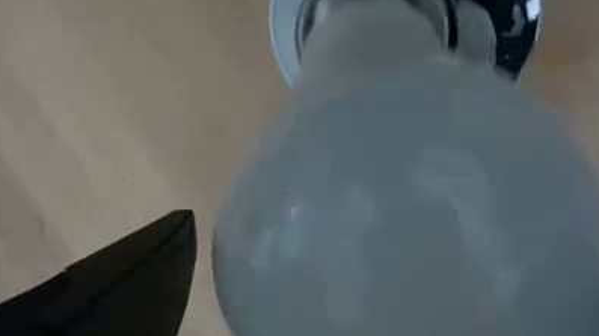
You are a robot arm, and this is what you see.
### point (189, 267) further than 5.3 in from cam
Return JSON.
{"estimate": false}

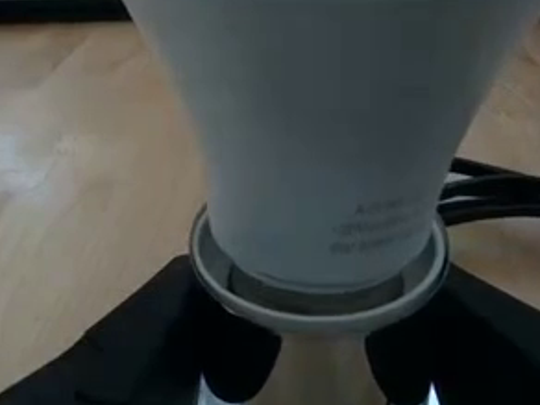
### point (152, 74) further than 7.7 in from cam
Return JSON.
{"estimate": true}

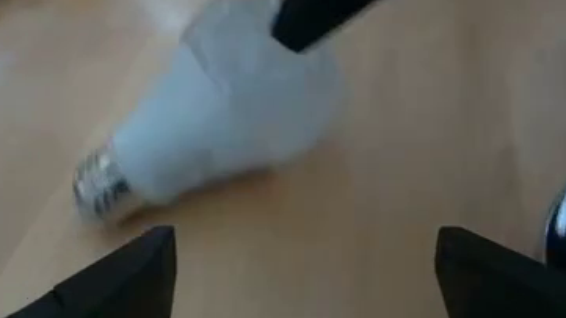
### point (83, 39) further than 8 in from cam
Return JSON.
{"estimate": true}

